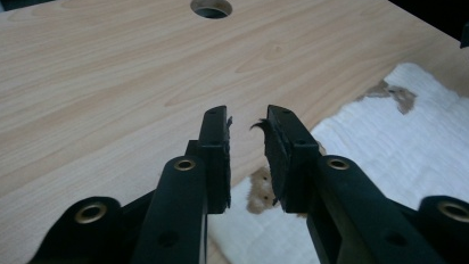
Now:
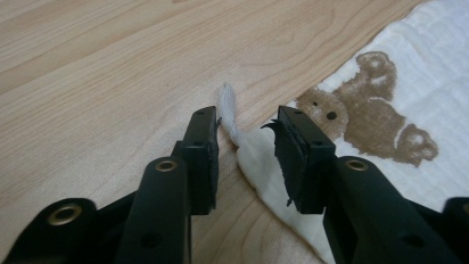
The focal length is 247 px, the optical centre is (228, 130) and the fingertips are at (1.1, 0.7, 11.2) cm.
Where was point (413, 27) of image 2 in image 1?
[340, 123]
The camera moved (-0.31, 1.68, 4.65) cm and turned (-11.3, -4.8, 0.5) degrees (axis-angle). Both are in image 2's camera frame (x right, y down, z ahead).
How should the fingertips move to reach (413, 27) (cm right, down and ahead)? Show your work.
In image 1: (340, 123)
Lens distortion: small
Without the rotation = (340, 123) rotated by (11.3, 4.8, -0.5) degrees = (369, 71)
Parallax in x = 369 − 413 = -44 px
Pixels from centre = 369 − 228 = 141 px
Depth = (focal length × move right − pixels from centre × move ahead) ÷ parallax = (247 × (-0.31) − 141 × 4.65) ÷ (-44) = (-76.57 − 655.65) ÷ (-44) = -732.22 ÷ (-44) = 16.6 cm
Right of the camera = (x − centre x) × depth ÷ focal length = (413 − 228) × 16.6 ÷ 247 = 12.4 cm
Down from the camera = (y − centre y) × depth ÷ focal length = (27 − 130) × 16.6 ÷ 247 = -6.9 cm
Offset = (right, down, depth) − fingertips = (12.4, -6.9, 16.6) − (1.1, 0.7, 11.2) = (11.3, -7.6, 5.4) cm
Between the fingers? no
